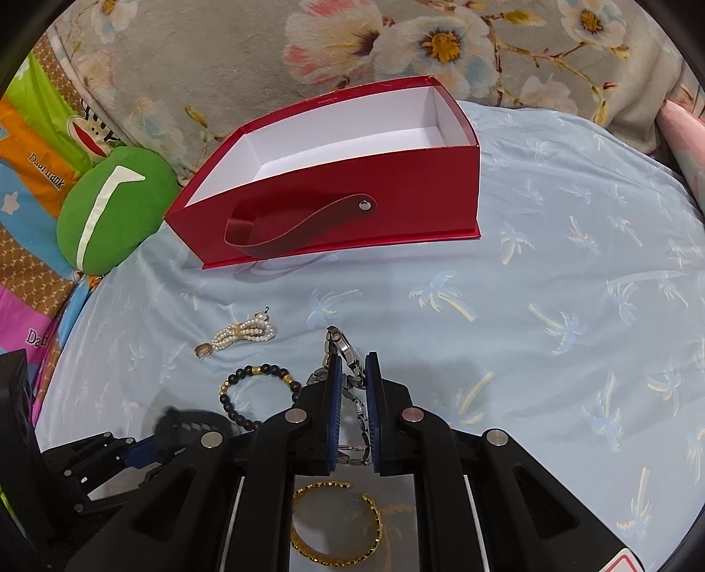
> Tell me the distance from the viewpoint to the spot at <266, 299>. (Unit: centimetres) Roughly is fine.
24 centimetres
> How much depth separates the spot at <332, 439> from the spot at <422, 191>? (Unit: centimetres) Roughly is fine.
13 centimetres
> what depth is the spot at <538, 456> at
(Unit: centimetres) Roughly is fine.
11 centimetres
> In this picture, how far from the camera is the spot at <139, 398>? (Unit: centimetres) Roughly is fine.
20 centimetres
